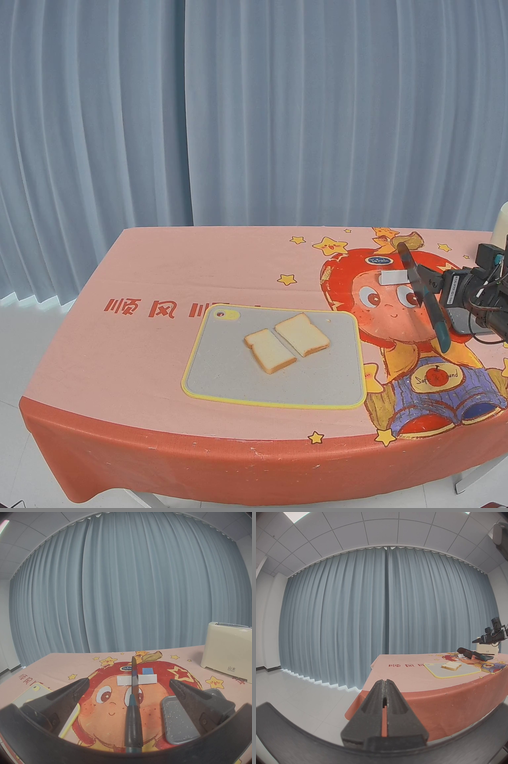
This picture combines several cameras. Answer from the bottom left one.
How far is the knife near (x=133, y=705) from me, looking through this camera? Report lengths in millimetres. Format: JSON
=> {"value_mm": 111}
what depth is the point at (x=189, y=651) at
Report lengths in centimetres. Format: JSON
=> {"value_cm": 37.6}
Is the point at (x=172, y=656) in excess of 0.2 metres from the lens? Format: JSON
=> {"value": true}
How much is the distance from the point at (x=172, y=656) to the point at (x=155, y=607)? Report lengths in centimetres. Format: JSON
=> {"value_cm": 65.7}
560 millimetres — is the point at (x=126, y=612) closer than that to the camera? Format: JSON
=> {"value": false}
